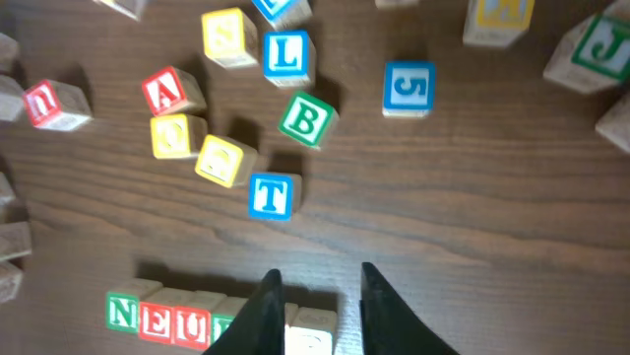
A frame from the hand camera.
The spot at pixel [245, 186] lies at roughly 26 cm from the camera.
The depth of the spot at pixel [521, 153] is 22 cm.
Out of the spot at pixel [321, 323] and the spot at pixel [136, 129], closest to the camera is the spot at pixel [321, 323].
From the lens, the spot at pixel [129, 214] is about 28 cm away.
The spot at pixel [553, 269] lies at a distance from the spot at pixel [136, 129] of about 34 cm.
